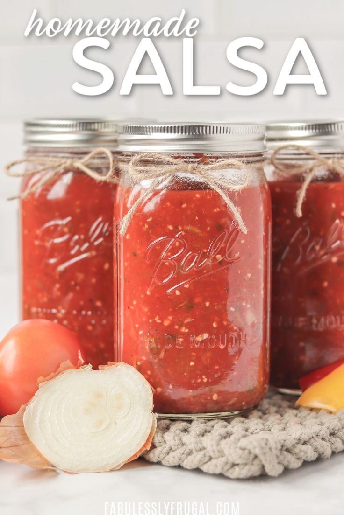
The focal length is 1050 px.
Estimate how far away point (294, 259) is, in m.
0.694
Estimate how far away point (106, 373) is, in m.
0.628
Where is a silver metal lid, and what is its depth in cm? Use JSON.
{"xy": [192, 137], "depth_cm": 61.9}
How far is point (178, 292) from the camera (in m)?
0.626
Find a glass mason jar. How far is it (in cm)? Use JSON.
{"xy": [195, 266], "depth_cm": 62.4}
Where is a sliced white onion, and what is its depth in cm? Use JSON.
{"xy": [91, 417], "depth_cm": 60.9}
